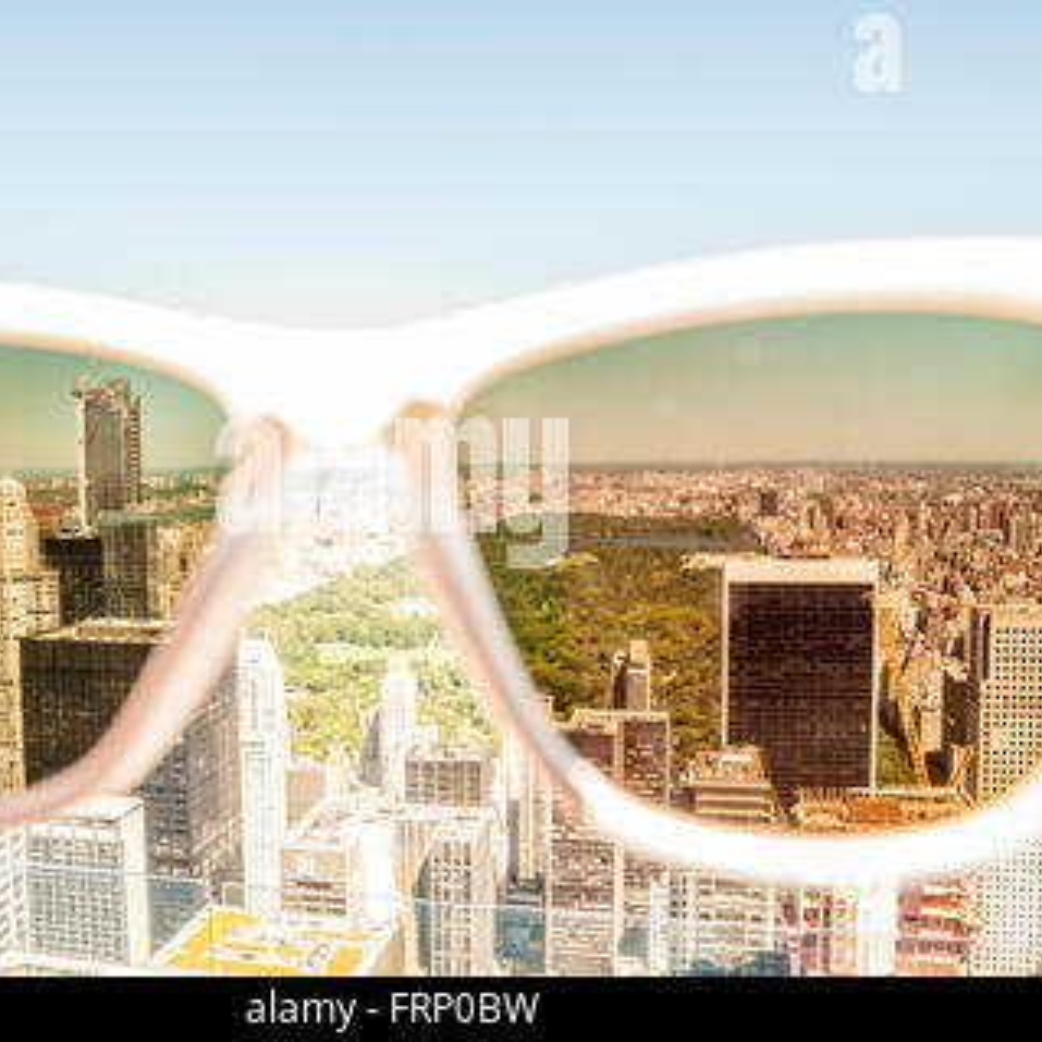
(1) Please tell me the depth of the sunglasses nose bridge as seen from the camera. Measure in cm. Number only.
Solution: 10.4
